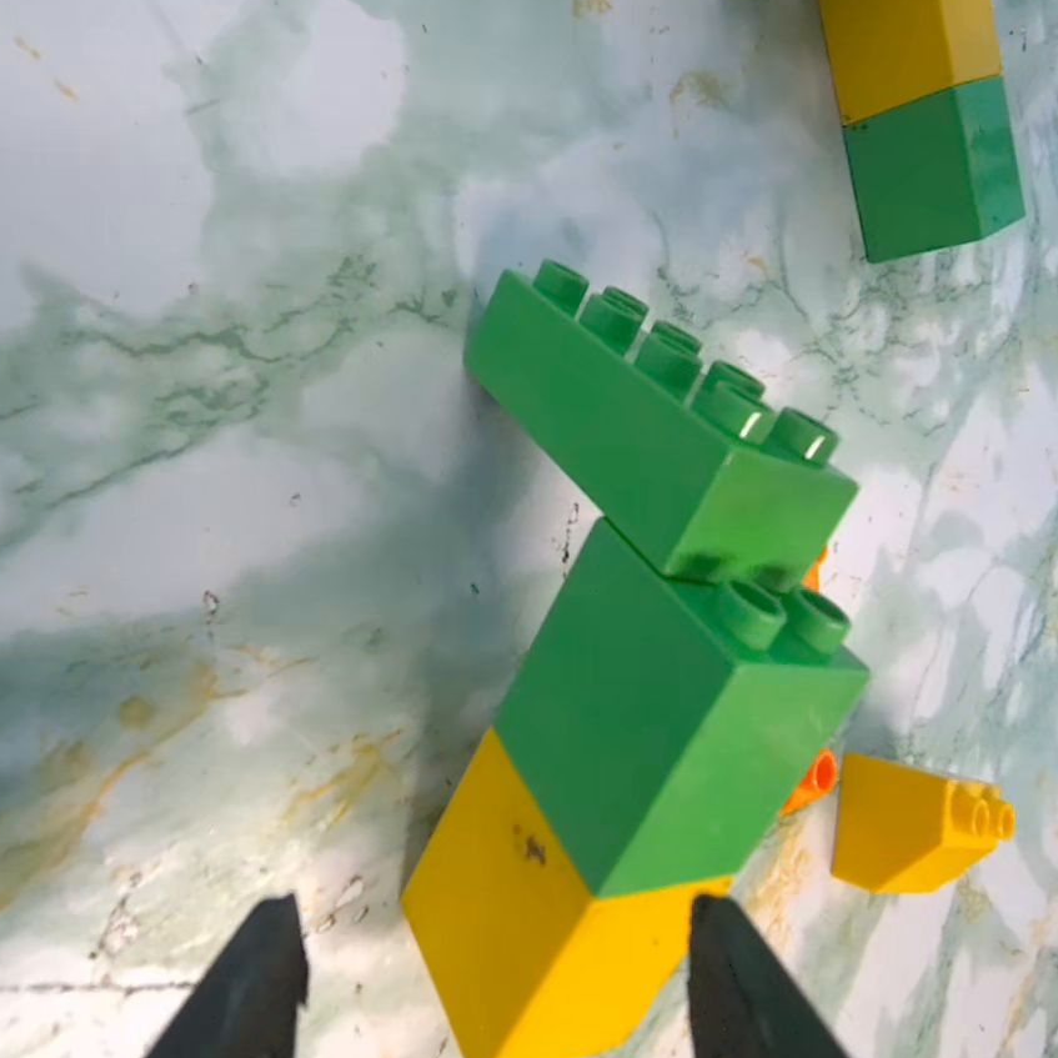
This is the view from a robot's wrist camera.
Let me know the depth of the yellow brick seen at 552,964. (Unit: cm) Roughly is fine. 12 centimetres
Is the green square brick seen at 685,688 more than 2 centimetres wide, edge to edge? yes
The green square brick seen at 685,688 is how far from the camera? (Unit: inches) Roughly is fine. 4 inches
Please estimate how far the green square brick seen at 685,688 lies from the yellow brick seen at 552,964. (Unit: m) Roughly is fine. 0.04 metres
